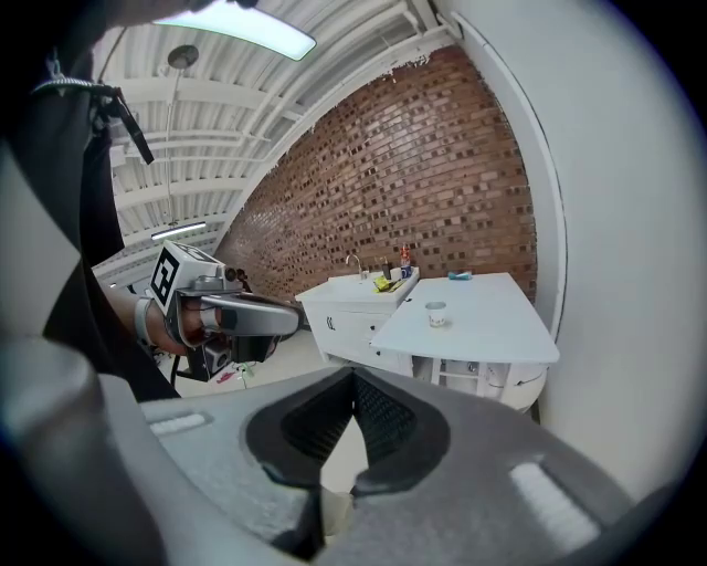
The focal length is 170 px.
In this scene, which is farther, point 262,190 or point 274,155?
point 262,190

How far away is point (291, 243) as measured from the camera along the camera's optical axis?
2130mm

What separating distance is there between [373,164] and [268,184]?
5.574ft

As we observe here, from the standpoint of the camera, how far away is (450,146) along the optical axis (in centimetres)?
83.1

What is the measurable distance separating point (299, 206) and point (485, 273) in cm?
194.3

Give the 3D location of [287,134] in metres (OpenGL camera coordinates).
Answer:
(-0.756, 1.676, -1.422)

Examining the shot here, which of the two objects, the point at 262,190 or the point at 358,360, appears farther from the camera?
the point at 262,190

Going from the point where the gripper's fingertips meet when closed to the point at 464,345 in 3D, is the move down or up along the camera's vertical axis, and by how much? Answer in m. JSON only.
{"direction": "down", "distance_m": 0.135}

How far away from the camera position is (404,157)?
1028mm

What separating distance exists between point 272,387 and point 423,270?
4.323ft

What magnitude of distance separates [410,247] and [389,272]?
25.9 cm

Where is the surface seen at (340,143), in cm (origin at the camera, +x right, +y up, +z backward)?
(-13.2, 128.3, -125.4)

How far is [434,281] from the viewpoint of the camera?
106.4cm

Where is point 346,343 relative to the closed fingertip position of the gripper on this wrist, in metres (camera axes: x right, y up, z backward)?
(-0.068, -0.443, -1.245)

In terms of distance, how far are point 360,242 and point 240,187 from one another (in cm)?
275.3

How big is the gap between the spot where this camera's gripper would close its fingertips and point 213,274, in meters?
0.188

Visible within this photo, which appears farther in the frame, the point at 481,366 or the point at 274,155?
the point at 274,155

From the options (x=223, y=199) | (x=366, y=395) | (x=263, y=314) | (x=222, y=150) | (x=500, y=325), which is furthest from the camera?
(x=223, y=199)

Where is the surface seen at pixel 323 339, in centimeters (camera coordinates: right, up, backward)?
(-31.0, -53.9, -154.9)

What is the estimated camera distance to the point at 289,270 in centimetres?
233.7

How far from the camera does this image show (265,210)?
226.2cm

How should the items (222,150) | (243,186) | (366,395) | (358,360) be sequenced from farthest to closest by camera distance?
(243,186) → (222,150) → (358,360) → (366,395)

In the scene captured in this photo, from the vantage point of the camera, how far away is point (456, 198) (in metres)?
0.941

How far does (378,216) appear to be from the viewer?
1.319 metres

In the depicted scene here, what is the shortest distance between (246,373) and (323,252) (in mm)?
1717

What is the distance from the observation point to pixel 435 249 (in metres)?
1.142

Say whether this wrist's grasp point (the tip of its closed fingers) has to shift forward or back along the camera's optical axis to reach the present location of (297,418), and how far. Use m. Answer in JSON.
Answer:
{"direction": "back", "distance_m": 0.049}
